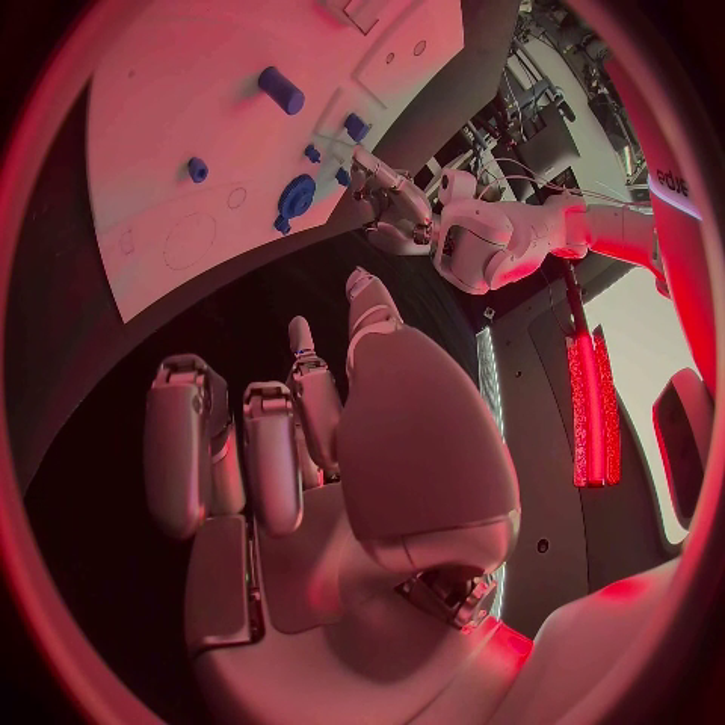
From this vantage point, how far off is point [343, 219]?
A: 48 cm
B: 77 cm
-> A
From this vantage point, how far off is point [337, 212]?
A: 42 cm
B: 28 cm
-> A
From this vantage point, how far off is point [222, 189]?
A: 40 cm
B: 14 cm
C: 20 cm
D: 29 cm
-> B
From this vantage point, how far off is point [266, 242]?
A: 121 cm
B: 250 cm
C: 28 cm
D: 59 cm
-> C
